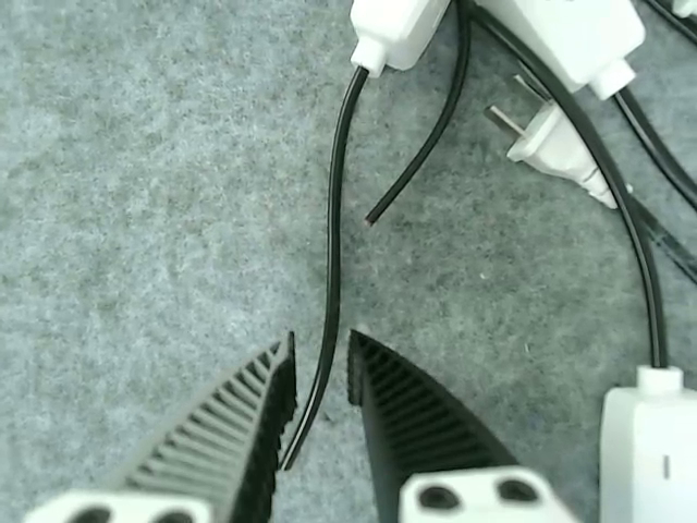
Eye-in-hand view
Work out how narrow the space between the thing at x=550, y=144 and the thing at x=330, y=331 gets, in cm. 3.8
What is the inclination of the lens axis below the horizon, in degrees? 89
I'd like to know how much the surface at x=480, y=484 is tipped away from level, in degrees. 70
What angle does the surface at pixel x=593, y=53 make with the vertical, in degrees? 76
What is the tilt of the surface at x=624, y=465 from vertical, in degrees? 3
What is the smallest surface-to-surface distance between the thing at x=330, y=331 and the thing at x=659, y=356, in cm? 3.7
